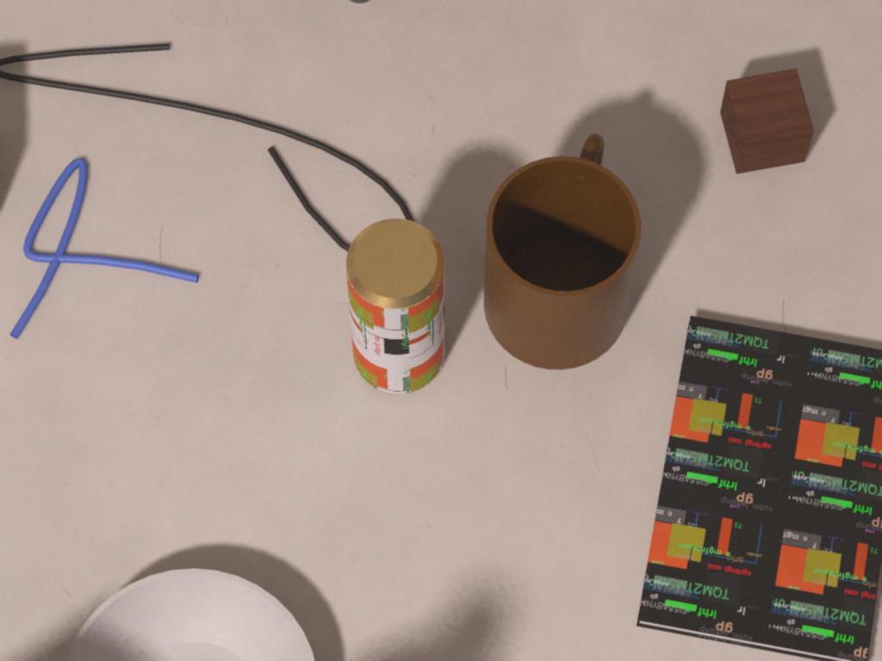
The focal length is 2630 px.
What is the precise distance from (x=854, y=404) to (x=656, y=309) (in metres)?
0.13

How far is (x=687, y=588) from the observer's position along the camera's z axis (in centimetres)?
146.4

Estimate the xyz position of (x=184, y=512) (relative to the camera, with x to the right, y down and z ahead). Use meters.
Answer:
(-0.146, 0.104, 1.494)

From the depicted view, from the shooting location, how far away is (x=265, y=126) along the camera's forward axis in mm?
1584

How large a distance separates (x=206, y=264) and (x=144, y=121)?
4.06 inches

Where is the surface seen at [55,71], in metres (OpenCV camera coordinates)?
(-0.235, -0.158, 1.603)

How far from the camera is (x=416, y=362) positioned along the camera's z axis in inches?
58.19

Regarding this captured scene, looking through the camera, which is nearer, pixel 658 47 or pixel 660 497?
pixel 660 497

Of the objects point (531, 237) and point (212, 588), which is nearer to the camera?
point (212, 588)

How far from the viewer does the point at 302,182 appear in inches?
61.97

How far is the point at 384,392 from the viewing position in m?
1.52

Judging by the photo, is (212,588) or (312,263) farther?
(312,263)

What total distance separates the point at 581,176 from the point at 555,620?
0.25m

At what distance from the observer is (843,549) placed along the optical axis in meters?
1.47

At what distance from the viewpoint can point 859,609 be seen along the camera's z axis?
145.9 cm

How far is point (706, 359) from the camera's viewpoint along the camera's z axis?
4.977 feet

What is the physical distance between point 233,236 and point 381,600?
0.795 ft

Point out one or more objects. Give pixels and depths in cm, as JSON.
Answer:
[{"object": "can", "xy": [396, 305], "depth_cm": 140.0}]
